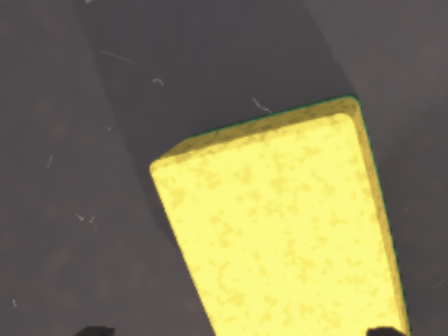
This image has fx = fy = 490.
point (35, 12) vs the sponge at (288, 246), which is further away
Format: JSON
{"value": "point (35, 12)"}
Give the depth of point (209, 266) relative to the camera. Answer in centimeters. Format: JSON
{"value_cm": 14.6}
Tell me the distance between the camera and point (321, 13). Answer in centimeters. Format: JSON
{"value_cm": 14.3}
Is point (165, 132) located more distant from the camera compared to point (19, 270)? Format: JSON
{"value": false}
